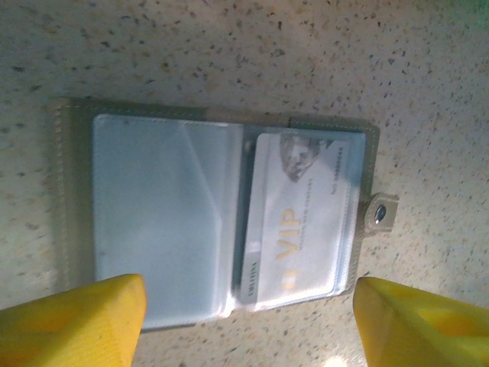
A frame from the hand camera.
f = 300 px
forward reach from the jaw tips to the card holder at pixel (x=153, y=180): 2 inches.
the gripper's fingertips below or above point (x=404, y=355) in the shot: Above.
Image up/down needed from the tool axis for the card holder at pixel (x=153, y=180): Up.
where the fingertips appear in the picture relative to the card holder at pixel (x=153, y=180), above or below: Below.
